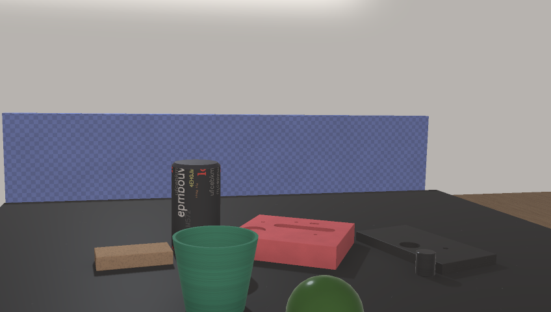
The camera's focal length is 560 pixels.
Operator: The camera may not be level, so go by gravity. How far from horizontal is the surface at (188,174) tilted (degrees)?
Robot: approximately 90 deg
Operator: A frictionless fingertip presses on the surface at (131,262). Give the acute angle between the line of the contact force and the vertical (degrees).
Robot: approximately 90 deg
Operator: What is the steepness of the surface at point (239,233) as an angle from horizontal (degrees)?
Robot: approximately 80 deg
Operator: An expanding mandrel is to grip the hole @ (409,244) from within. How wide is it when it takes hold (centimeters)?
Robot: approximately 2.9 centimeters
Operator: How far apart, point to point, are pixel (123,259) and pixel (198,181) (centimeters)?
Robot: approximately 13.4 centimeters
